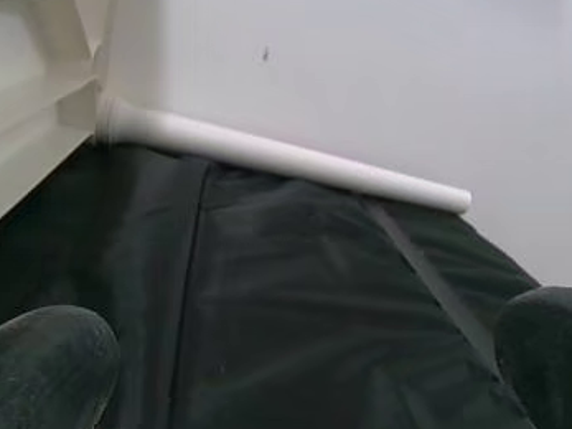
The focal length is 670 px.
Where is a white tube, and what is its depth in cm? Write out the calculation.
Location: (122, 124)
Edge pixels: (100, 118), (469, 193)
Size in the image = √((469 − 100)² + (193 − 118)²) = 377 px
Physical size ≈ 35.2 cm
Depth = focal length × physical size / size in the image = 670 × 35.2 / 377 = 62.6 cm
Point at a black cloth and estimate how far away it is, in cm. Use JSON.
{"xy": [287, 347], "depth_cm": 32.9}
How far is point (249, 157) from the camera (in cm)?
61.1
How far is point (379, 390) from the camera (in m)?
0.31
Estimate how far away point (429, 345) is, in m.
0.36
